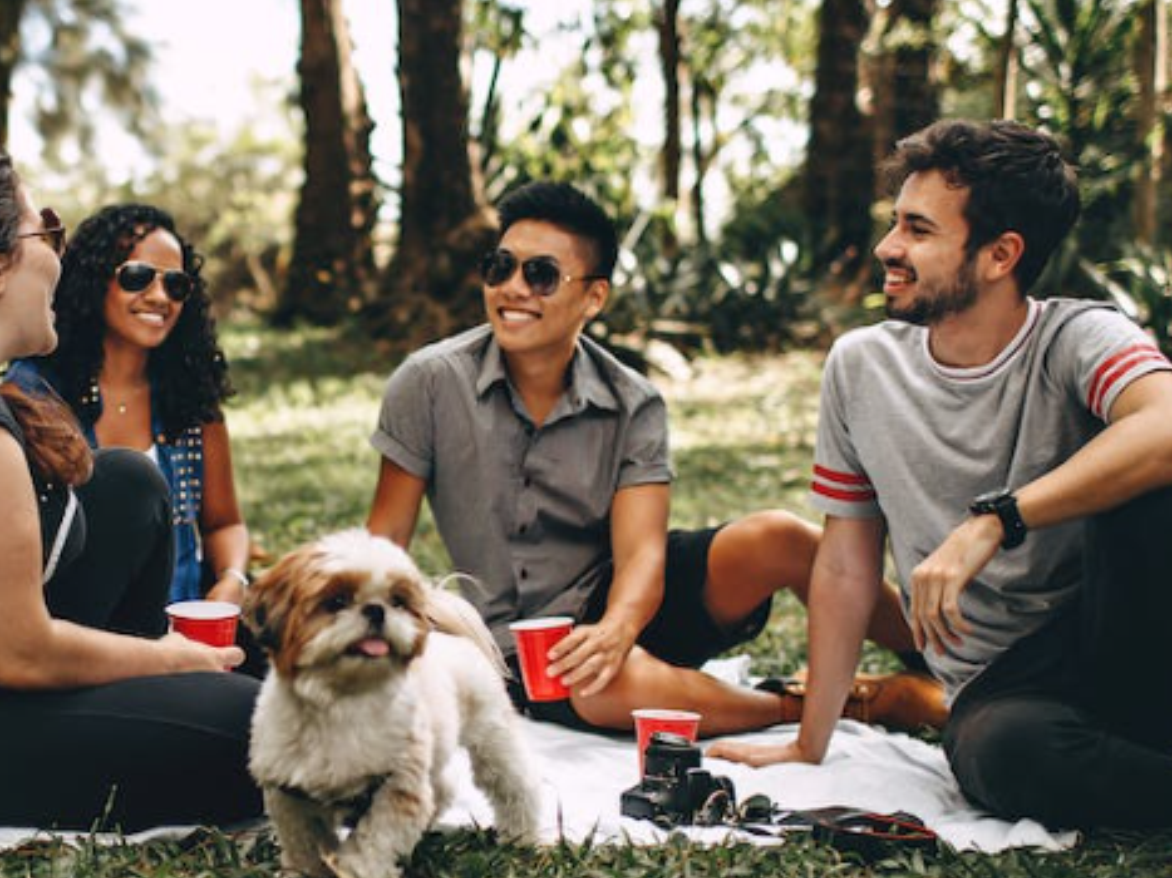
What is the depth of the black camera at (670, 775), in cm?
339.6
